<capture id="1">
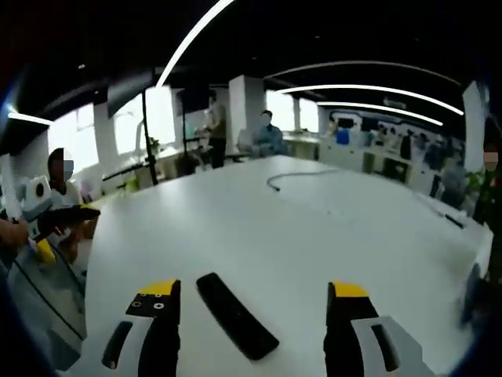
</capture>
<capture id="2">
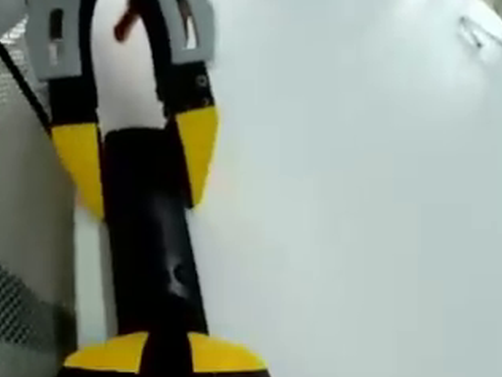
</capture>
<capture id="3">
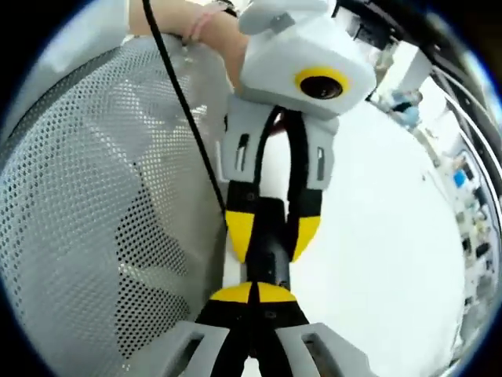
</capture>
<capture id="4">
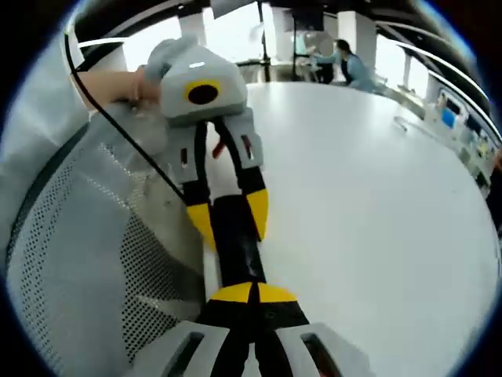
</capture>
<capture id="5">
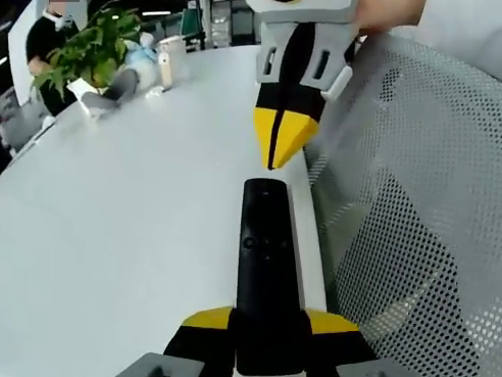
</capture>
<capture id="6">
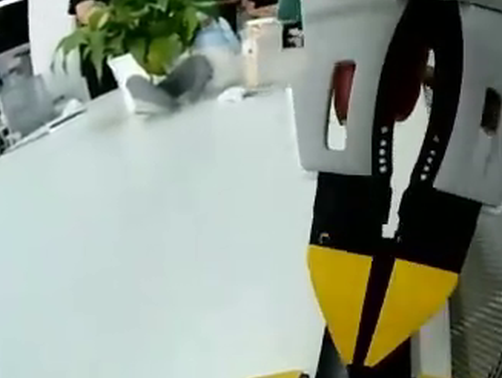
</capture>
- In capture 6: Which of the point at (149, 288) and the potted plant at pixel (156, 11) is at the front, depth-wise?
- Looking at the point at (149, 288) and the potted plant at pixel (156, 11), what sits nearer the lens is the point at (149, 288).
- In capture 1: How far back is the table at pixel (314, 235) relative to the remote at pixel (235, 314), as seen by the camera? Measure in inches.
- The camera's distance to the table at pixel (314, 235) is greater than its distance to the remote at pixel (235, 314) by 6.3 in.
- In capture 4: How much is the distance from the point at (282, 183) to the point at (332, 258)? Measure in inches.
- The vector from the point at (282, 183) to the point at (332, 258) has a length of 4.4 in.
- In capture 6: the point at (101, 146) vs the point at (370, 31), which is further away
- In terms of distance to the camera, between the point at (101, 146) and the point at (370, 31) the larger belongs to the point at (101, 146).
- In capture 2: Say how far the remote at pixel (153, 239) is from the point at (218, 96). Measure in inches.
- The point at (218, 96) lies at a distance from the remote at pixel (153, 239) of about 4.6 in.
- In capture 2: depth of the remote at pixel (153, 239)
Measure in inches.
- From the lens, the remote at pixel (153, 239) is about 5.6 in away.
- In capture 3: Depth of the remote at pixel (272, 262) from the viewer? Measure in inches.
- The depth of the remote at pixel (272, 262) is 5.0 in.
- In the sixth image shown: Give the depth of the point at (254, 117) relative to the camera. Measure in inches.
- From the lens, the point at (254, 117) is about 18.2 in away.
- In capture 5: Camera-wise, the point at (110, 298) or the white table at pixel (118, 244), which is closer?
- Looking at the point at (110, 298) and the white table at pixel (118, 244), the camera sits closer to the point at (110, 298).
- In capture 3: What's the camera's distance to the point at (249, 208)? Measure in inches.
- From where the picture was taken, the point at (249, 208) is about 4.6 in away.
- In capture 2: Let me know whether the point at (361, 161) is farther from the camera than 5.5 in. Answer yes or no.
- yes
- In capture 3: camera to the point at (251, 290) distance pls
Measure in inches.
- Looking through the camera, the point at (251, 290) is about 3.7 in away.
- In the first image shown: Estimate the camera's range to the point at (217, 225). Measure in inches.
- The point at (217, 225) appears at a camera distance of 15.2 in.
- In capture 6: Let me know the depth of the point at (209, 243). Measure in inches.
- The estimated depth of the point at (209, 243) from the camera is 8.7 in.
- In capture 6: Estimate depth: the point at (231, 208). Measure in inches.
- The depth of the point at (231, 208) is 10.1 in.
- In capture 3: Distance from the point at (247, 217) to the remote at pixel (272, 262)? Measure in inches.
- A string stretched from the remote at pixel (272, 262) to the point at (247, 217) would measure 1.7 in.
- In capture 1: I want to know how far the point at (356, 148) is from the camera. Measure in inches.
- The point at (356, 148) has a depth from the camera of 79.9 in.
